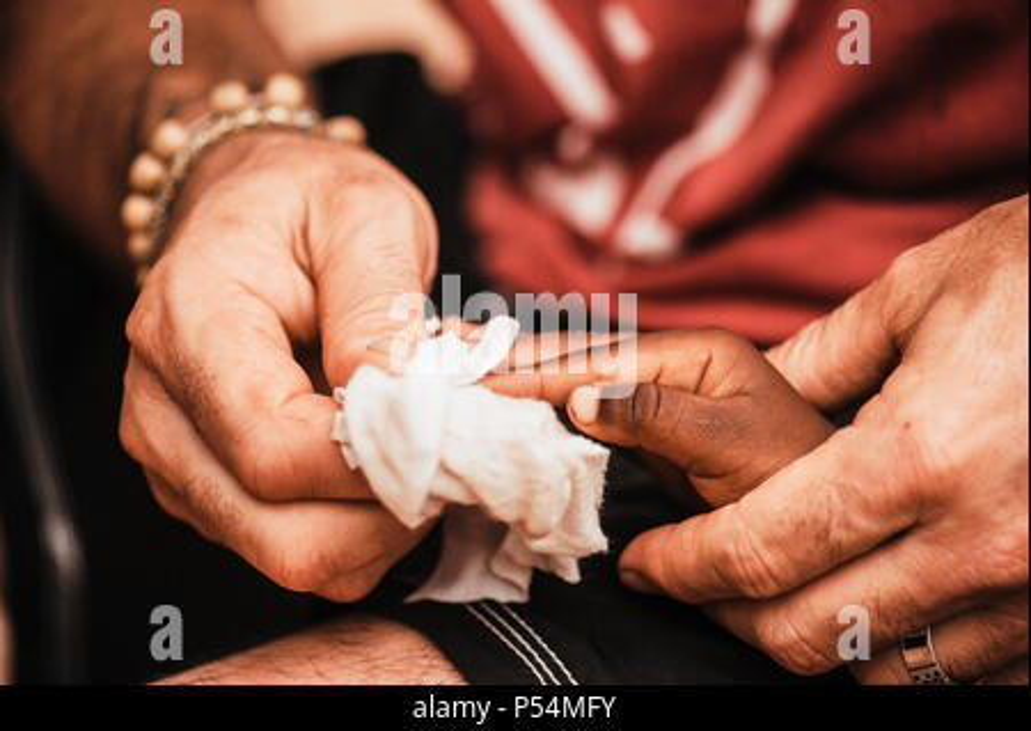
Say the depth of the beaded bracelet. Reply in plain English.
Answer:
15.1 inches from the camera.
